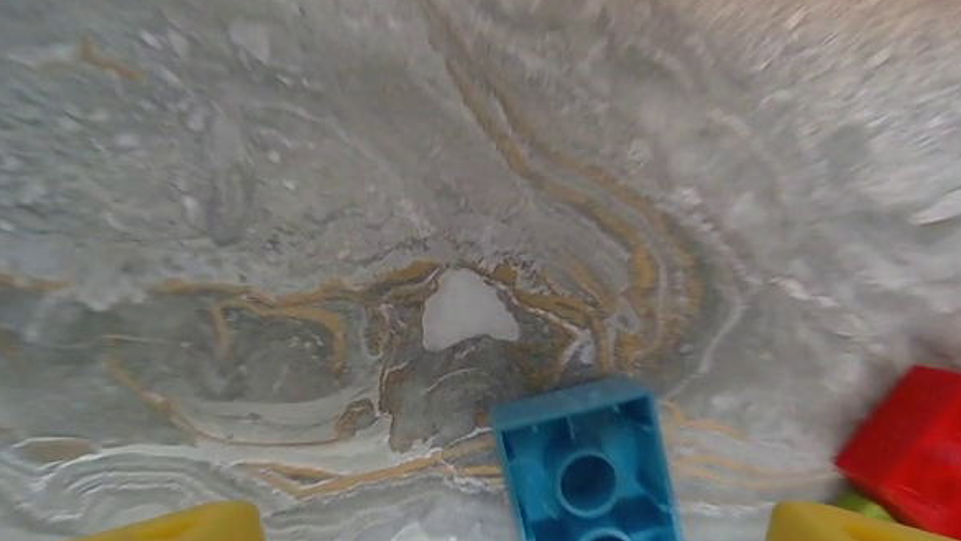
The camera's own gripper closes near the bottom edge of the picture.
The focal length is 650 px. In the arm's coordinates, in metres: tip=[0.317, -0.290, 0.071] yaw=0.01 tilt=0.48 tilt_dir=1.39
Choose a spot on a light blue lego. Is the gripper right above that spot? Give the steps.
Light blue lego: pixel (582, 449)
Where the gripper would land: (495, 477)
Offset right in the image ≈ 0.016 m
Offset up in the image ≈ 0.006 m
Image right, in the arm's axes = (cos(yaw), sin(yaw)) = (cos(0.01), sin(0.01)) = (1.000, 0.010)
Image up, in the arm's axes = (-sin(yaw), cos(yaw)) = (-0.010, 1.000)
Move = offset right × image right + offset up × image up = 0.016 × (1.000, 0.010) + 0.006 × (-0.010, 1.000) = (0.016, 0.006) m
New position = tip + move = (0.317, -0.290) + (0.016, 0.006) = (0.333, -0.284) m
Length of the move = √(0.016² + 0.006²) = 0.017 m
Lined up (within 0.02 m)? 0.017 < 0.02, so yes
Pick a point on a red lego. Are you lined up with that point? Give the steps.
Red lego: pixel (935, 454)
Where the gripper would land: (495, 477)
Offset right in the image ≈ 0.092 m
Offset up in the image ≈ 0.003 m
Image right, in the arm's axes = (cos(yaw), sin(yaw)) = (cos(0.01), sin(0.01)) = (1.000, 0.010)
Image up, in the arm's axes = (-sin(yaw), cos(yaw)) = (-0.010, 1.000)
Move = offset right × image right + offset up × image up = 0.092 × (1.000, 0.010) + 0.003 × (-0.010, 1.000) = (0.092, 0.004) m
New position = tip + move = (0.317, -0.290) + (0.092, 0.004) = (0.409, -0.286) m
Length of the move = √(0.092² + 0.004²) = 0.092 m
Lined up (within 0.02 m)? 0.092 ≥ 0.02, so no
